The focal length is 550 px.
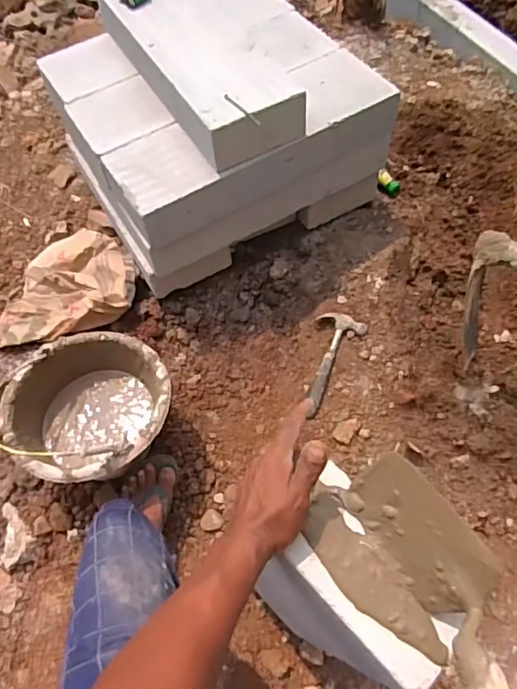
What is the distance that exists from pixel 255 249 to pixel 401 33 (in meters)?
1.06

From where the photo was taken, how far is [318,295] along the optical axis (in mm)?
1354

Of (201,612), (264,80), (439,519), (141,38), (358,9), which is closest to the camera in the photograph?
(201,612)

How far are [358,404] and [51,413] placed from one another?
2.165 ft

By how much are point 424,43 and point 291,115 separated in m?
1.11

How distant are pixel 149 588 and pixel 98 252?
965 mm

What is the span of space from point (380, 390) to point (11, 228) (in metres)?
1.09

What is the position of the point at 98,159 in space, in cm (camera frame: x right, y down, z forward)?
(-33.3, -38.7, 114.6)

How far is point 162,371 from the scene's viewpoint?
1.05 meters

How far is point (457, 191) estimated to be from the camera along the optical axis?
1.60 metres

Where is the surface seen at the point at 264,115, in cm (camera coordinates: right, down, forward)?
(1.0, -42.9, 103.8)

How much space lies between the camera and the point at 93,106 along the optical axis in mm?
1243

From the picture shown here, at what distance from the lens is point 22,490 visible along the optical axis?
1153mm

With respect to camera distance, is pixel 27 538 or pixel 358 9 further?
pixel 358 9

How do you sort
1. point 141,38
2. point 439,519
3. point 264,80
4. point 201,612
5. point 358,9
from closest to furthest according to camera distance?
point 201,612
point 439,519
point 264,80
point 141,38
point 358,9

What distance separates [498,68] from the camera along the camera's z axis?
6.261 feet

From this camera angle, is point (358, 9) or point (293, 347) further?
point (358, 9)

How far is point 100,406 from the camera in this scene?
3.720 ft

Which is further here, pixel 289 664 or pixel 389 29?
pixel 389 29

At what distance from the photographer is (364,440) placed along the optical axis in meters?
1.21

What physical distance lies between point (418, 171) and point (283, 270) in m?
0.51

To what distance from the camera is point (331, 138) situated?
1185mm

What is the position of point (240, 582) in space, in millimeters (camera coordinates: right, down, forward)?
(-15, 194, 453)
